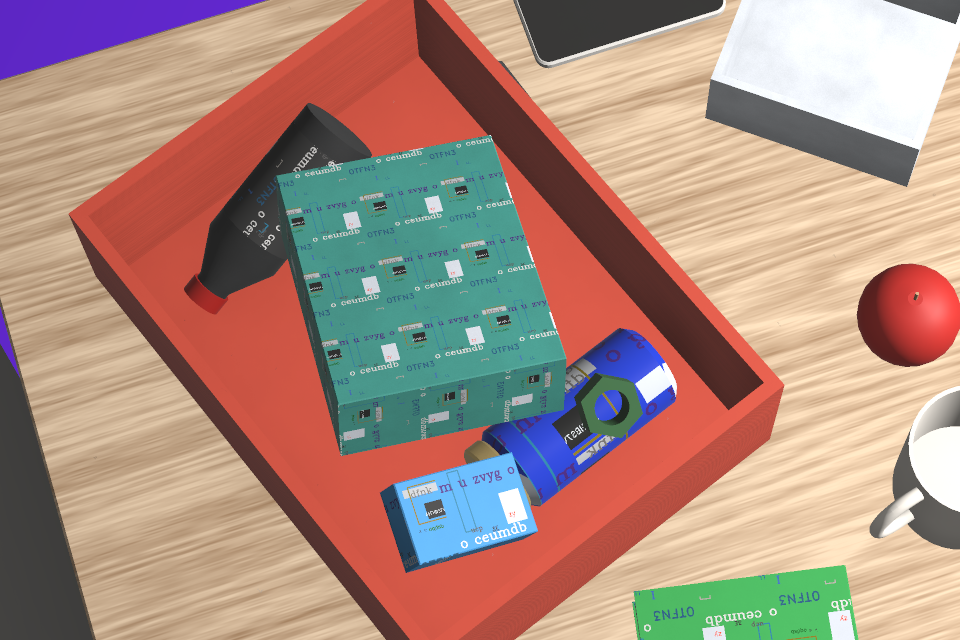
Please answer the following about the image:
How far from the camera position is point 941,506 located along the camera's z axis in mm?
1766

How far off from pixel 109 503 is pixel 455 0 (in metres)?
0.460

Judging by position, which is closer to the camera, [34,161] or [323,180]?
[323,180]

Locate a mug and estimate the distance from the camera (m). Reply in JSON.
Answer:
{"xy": [928, 476], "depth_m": 1.854}

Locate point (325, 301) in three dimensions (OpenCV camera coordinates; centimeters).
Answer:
(-10.1, -1.2, 172.9)

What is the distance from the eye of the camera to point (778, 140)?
1944 mm

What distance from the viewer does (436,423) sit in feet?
5.662

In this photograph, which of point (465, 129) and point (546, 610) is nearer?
point (546, 610)

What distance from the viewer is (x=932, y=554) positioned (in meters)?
1.839

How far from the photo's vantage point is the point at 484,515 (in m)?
1.756

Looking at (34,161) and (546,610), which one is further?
(34,161)

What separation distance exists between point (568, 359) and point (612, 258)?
79 millimetres

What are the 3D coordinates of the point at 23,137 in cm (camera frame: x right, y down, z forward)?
(-33.8, -13.5, 196.3)

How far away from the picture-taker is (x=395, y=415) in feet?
5.599

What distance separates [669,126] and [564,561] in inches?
15.10

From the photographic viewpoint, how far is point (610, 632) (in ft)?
5.988

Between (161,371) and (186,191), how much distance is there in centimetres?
13.0

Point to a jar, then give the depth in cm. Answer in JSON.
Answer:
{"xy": [563, 433], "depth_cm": 180.6}

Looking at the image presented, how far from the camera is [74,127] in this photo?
196.5cm
